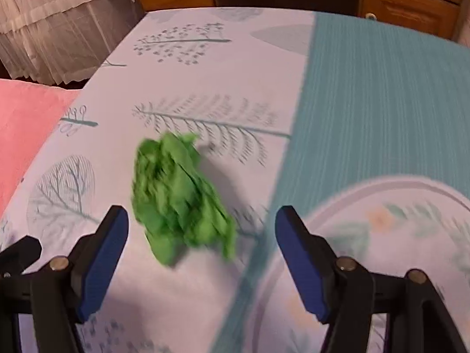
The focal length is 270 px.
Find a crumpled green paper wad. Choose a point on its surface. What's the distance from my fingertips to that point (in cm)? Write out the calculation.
Where the fingertips would meet: pixel (203, 213), depth ≈ 12.9 cm
Crumpled green paper wad: pixel (181, 201), depth ≈ 14.5 cm
Ahead = object depth − fingertip depth = 14.5 − 12.9 = 1.6 cm
Right of the fingertips ≈ -1.2 cm
Down from the fingertips ≈ -0.2 cm
Distance = √(ahead² + right² + down²) = √(1.6² + (-1.2)² + (-0.2)²) = 2.0 cm
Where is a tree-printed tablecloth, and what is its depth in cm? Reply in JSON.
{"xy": [201, 66], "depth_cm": 27.0}
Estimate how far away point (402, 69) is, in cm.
20.4
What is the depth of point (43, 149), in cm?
26.2
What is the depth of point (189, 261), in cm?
16.1
